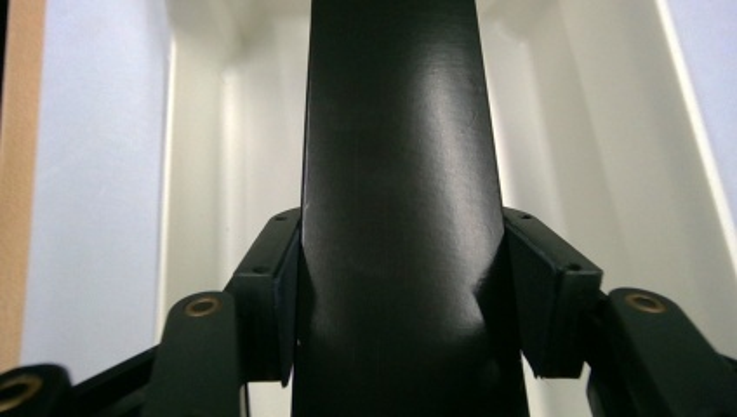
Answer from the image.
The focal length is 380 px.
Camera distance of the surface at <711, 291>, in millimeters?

Around 134 millimeters.

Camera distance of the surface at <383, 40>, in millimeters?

Around 100 millimeters.

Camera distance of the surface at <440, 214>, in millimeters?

Around 87 millimeters.

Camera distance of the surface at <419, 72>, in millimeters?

Around 98 millimeters.

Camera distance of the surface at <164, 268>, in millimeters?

Around 160 millimeters.

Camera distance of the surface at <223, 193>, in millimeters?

Around 195 millimeters.

